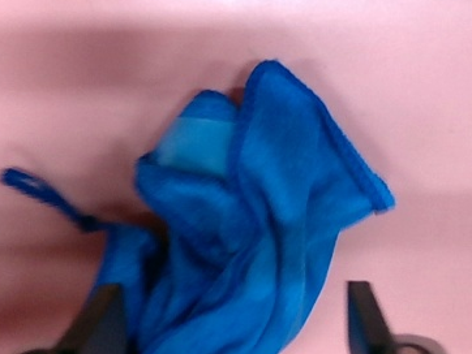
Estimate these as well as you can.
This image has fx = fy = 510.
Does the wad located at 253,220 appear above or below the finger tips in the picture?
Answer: above
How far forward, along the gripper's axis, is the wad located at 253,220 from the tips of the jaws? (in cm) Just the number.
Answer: 5.8
